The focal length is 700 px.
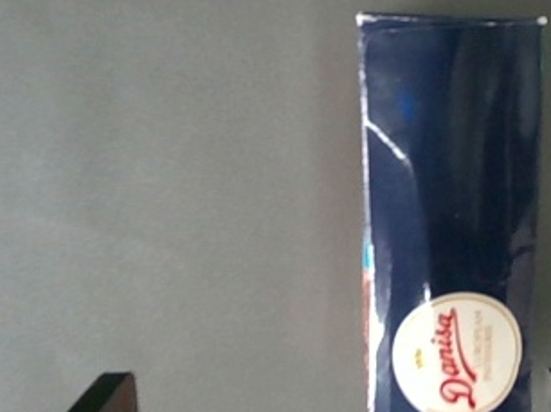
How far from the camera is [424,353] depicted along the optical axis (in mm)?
166

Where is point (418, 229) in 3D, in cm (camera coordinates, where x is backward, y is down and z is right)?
(-15.7, 0.5, 3.3)

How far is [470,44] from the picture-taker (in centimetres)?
14.4

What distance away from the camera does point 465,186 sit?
15.3 cm

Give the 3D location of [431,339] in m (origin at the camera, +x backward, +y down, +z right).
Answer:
(-0.164, 0.031, 0.037)

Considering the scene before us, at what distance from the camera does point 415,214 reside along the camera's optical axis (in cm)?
15.7

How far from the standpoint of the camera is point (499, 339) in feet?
0.536

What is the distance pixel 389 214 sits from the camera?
0.161 meters

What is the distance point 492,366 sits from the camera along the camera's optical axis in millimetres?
165

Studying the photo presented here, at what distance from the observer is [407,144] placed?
153 millimetres

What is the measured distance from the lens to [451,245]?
6.16 inches
